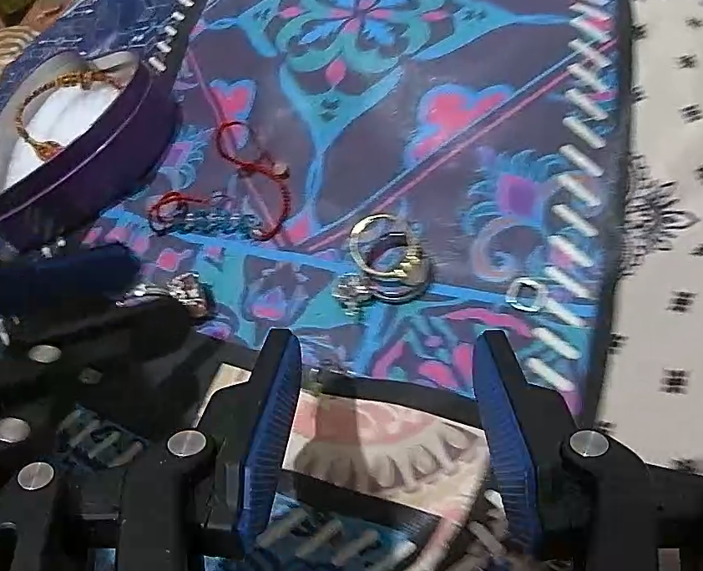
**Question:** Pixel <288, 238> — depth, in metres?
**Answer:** 0.175 metres

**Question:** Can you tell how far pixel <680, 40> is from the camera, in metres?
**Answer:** 0.139 metres

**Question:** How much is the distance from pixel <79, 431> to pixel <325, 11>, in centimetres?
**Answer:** 18.4 centimetres

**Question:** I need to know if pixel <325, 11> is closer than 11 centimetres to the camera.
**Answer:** no

